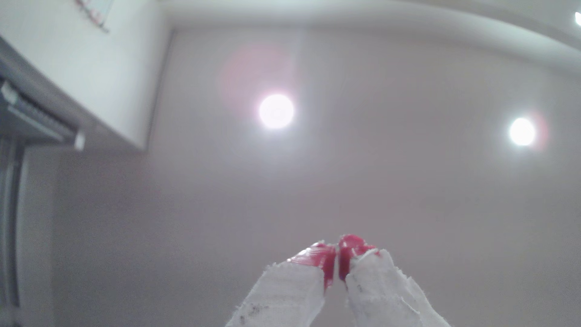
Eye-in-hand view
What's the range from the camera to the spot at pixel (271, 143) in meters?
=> Approx. 0.682m.
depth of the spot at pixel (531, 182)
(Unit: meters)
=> Approx. 0.662m.
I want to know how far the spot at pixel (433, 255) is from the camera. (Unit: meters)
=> Approx. 0.642m.
